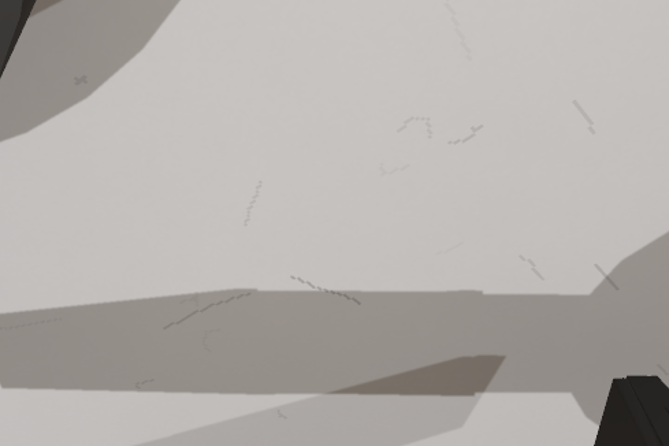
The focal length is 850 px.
* **the spot at pixel column 645, row 184 depth along approach from the jaw tips:** 0.7 centimeters
* **the spot at pixel column 645, row 184 lateral position vs fingertips:** right 4.7 centimeters
